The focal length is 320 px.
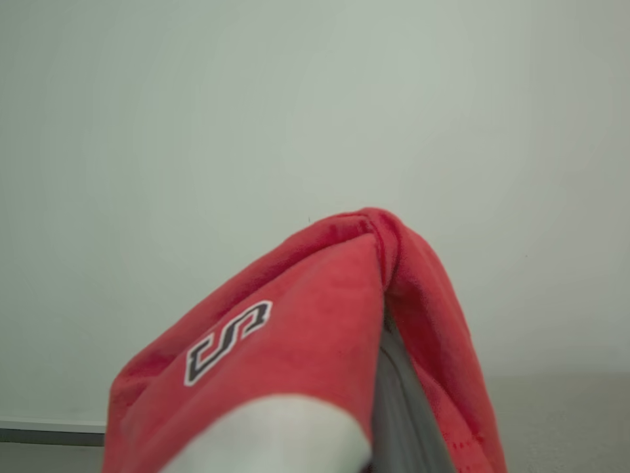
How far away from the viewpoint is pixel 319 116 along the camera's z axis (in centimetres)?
71.4

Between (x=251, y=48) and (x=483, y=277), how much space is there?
722 mm

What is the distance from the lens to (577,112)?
2.242ft

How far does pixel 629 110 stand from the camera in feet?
2.207

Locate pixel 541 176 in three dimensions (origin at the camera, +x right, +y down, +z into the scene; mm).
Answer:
(530, -144, 703)

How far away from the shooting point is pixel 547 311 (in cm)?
73.8

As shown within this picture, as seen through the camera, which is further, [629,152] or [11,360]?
[11,360]

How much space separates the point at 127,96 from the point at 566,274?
107.8 cm

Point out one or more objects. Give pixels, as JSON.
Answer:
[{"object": "red cloth", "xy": [304, 342]}]

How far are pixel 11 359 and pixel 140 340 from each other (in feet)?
1.008

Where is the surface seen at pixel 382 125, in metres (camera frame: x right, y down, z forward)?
(0.147, -0.243, 0.711)

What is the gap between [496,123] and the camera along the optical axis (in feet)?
2.287

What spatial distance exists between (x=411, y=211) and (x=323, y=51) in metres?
0.386

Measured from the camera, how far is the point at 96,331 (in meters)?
0.770

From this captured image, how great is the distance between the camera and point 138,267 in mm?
753

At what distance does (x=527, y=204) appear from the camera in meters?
0.713
